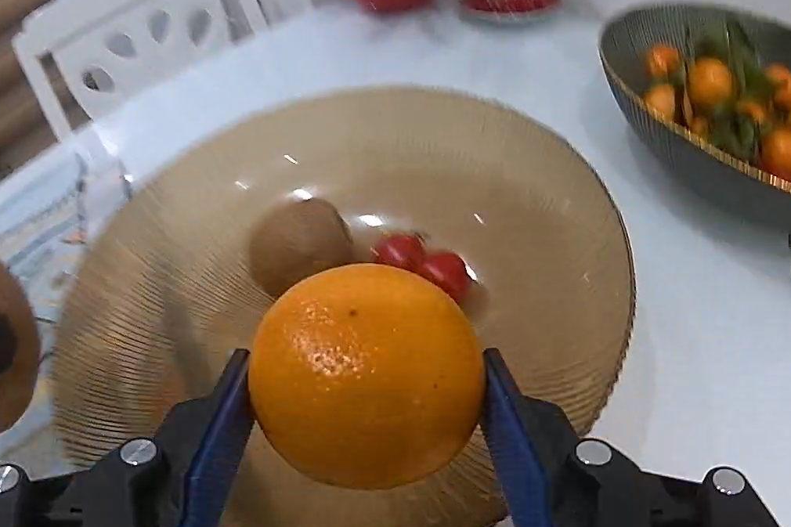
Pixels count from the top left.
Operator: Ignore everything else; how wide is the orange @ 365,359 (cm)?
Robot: 5.4
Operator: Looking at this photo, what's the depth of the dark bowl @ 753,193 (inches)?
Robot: 7.4
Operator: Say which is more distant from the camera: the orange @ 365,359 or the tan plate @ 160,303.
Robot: tan plate
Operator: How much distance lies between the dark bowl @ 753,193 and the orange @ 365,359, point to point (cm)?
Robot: 22.5
